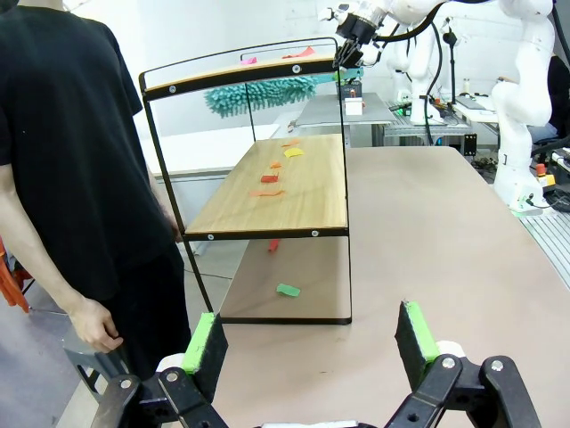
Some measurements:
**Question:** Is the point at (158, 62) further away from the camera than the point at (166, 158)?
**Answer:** yes

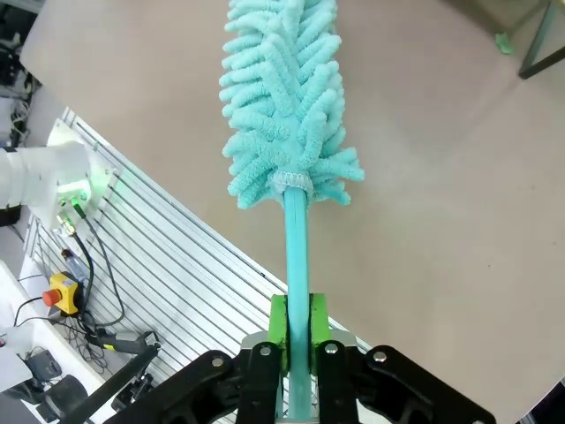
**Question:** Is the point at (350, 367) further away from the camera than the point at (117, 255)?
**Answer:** no

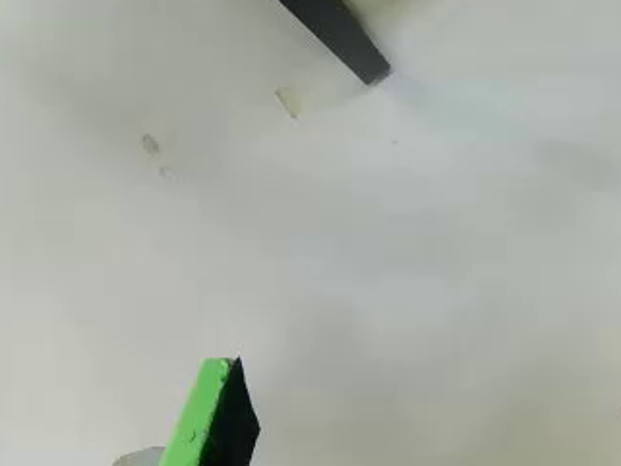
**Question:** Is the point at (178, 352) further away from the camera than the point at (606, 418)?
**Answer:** yes

